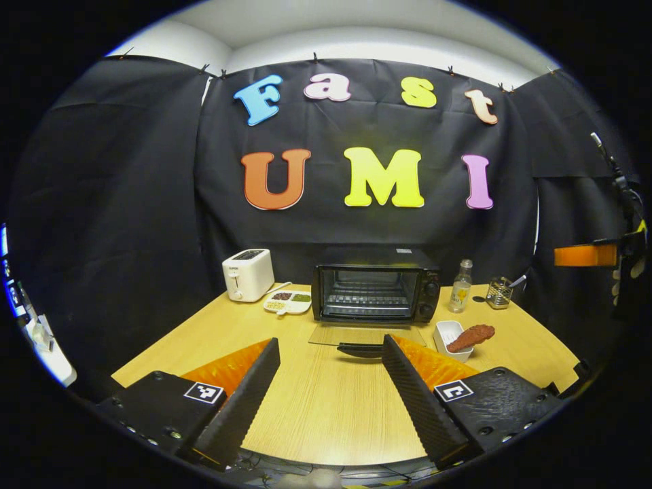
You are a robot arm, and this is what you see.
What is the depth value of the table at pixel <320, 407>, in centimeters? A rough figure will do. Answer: Approximately 26 cm.
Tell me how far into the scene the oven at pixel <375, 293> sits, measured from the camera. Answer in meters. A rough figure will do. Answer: Somewhere near 0.62 m.
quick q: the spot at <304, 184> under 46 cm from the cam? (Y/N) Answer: N.
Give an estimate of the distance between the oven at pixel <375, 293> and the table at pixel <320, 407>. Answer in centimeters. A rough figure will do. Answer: approx 42 cm
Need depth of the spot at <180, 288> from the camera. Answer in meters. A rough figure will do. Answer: Close to 0.76 m.
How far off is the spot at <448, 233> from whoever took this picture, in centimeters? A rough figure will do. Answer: 81 cm from the camera.
